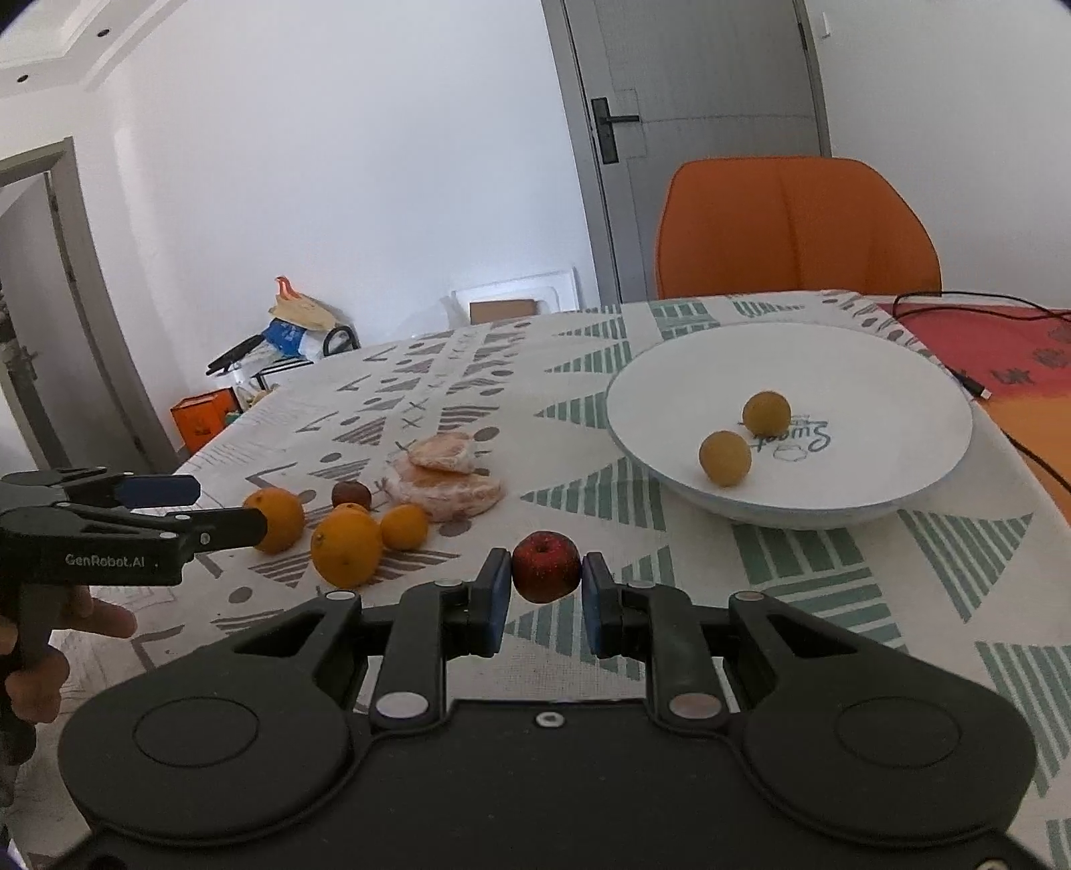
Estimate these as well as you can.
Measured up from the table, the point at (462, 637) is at 84 mm.
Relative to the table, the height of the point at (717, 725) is 102 mm.
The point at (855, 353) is 28 mm above the table.
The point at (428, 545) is 0 mm above the table.
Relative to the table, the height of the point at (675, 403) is 18 mm.
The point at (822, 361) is 22 mm above the table.
